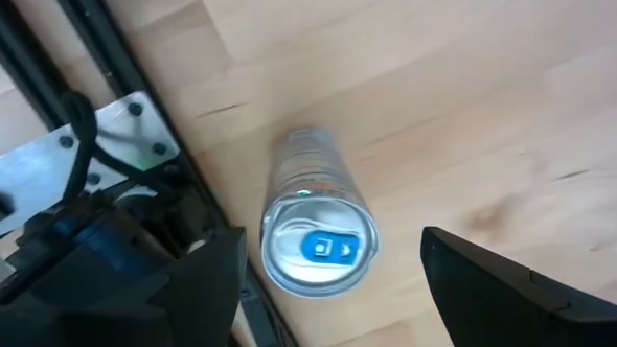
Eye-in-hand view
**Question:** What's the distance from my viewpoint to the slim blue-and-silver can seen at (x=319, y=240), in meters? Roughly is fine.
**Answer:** 0.14 m

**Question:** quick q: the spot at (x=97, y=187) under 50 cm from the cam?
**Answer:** Yep

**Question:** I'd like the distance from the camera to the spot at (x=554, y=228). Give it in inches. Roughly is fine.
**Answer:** 12 in

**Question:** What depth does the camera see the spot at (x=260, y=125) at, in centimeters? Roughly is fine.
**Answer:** 26 cm

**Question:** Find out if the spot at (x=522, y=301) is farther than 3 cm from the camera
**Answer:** Yep

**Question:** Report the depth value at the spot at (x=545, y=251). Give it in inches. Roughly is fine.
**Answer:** 13 in

